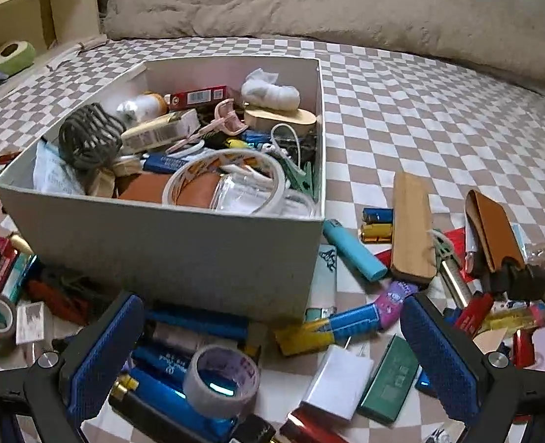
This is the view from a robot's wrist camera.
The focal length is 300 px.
how far away is the brown leather case near column 495, row 233 from the camera in this shot
Measure in inches. Round it.
Answer: 10 inches
Relative to the camera, is the white cardboard box near column 172, row 248 nearer than the wooden block near column 411, row 227? Yes or no?
Answer: Yes
Distance, the grey tape roll near column 224, row 382 to pixel column 402, row 394? Measure in inches. Round it.
Answer: 5 inches
How much distance separates the camera from the grey tape roll near column 224, row 382? Measure in inches. Round it.
Answer: 7 inches
Need depth of the white charger near column 338, row 383 from the camera. Measure in inches. Round it.
Answer: 7 inches
Work out which of pixel column 317, row 351 and pixel column 402, row 394 is closer to the camera.
Answer: Pixel column 402, row 394
What distance is there between the white charger near column 338, row 383 and the brown leather case near column 495, row 233? Measure in inches. Round it.
Answer: 8 inches
From the camera's point of view, which is nearer: pixel column 484, row 49 or pixel column 39, row 213?
Answer: Pixel column 39, row 213
